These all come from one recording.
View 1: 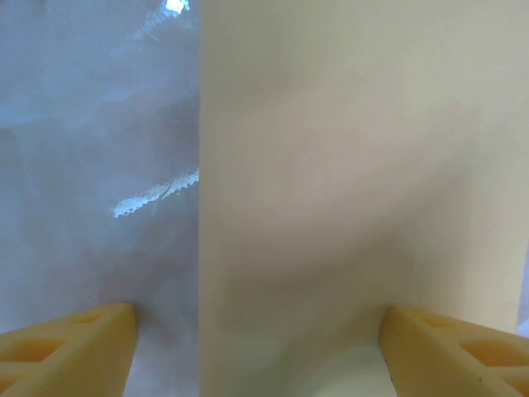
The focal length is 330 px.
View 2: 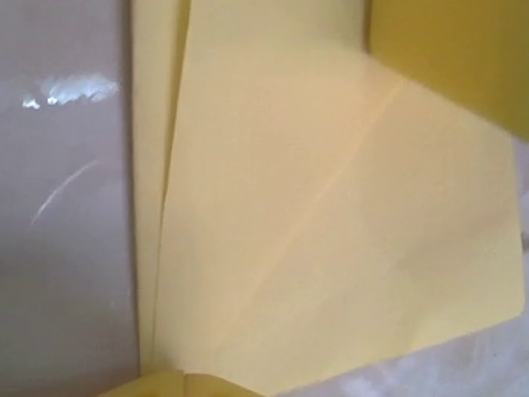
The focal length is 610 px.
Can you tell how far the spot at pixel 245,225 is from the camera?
10.1 cm
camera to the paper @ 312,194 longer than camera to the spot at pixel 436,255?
no
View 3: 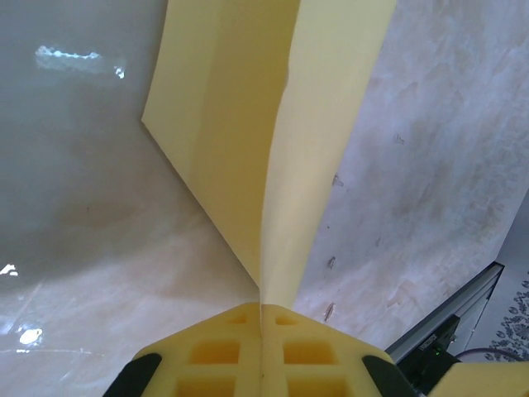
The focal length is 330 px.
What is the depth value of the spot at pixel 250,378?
5.7 cm
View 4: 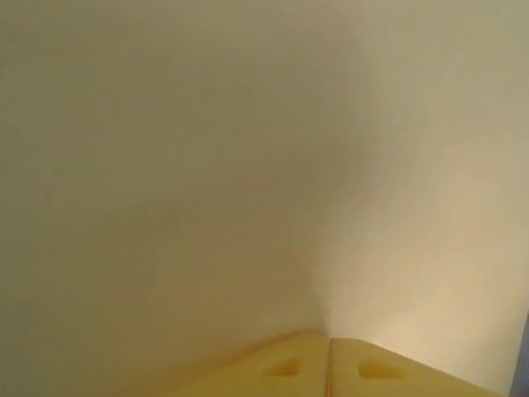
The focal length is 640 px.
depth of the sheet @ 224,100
7.3 cm
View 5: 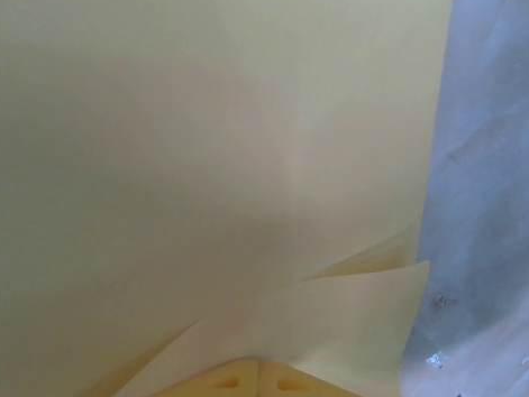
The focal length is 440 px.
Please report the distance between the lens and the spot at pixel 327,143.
8.1 cm
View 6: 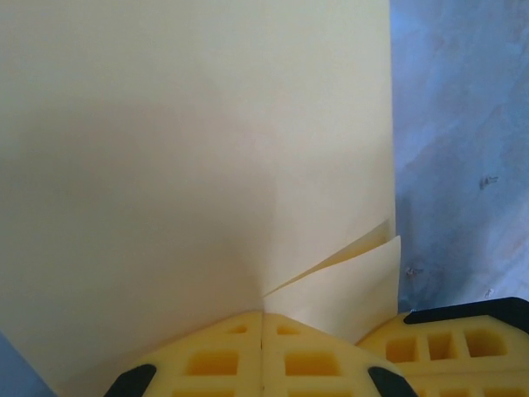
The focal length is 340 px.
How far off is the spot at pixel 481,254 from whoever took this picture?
16.1 cm
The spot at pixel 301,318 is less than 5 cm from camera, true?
no
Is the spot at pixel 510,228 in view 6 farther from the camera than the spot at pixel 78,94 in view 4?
yes
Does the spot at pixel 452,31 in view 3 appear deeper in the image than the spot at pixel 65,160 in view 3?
yes
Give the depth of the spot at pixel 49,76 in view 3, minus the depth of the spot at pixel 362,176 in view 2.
-4.5 cm
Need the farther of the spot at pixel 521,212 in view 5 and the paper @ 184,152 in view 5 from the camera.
the spot at pixel 521,212 in view 5
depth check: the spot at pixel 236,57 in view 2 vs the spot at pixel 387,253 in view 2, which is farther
the spot at pixel 387,253 in view 2
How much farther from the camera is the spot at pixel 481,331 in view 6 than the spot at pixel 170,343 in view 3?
3.3 cm
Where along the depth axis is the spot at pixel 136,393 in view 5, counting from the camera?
7.6 cm
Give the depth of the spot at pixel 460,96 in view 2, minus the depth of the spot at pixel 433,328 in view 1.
2.2 cm
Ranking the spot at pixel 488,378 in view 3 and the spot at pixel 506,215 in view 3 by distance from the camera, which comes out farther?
the spot at pixel 506,215 in view 3
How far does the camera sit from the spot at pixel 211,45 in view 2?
9.2 cm
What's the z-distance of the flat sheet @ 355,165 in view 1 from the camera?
8.2 cm
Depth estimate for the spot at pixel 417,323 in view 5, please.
11.9 cm
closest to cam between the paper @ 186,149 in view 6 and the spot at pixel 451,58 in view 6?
the paper @ 186,149 in view 6
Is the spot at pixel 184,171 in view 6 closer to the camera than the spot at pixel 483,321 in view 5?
yes
